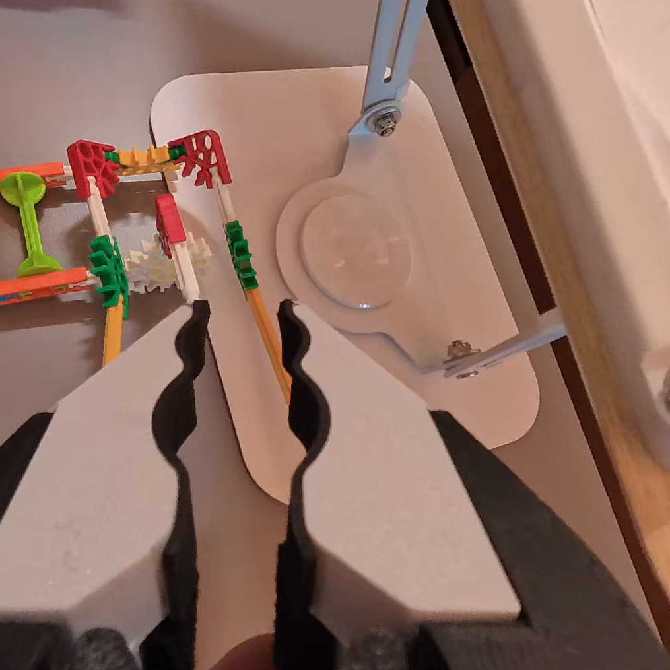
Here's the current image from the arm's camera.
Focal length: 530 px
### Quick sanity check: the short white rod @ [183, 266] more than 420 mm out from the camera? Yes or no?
No

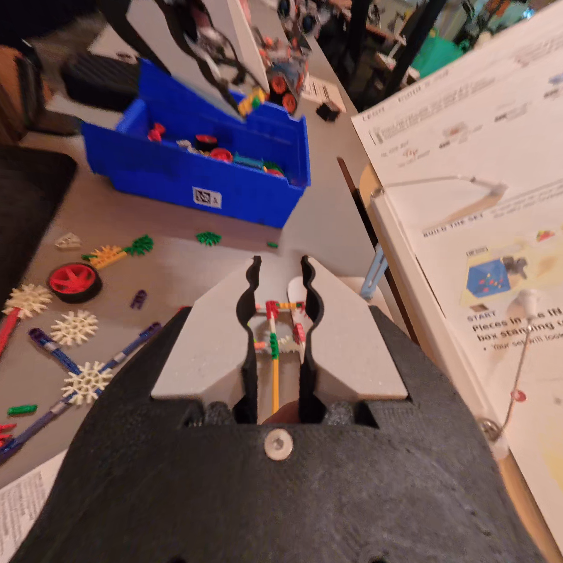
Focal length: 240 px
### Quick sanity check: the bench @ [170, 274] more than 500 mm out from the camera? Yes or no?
No

